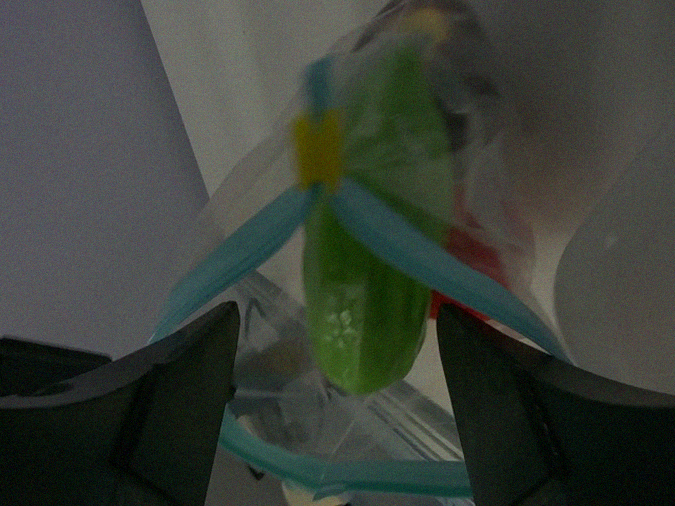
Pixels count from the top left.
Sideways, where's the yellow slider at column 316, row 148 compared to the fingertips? 0.6 centimetres to the left
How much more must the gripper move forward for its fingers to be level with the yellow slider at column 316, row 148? approximately 2.3 centimetres
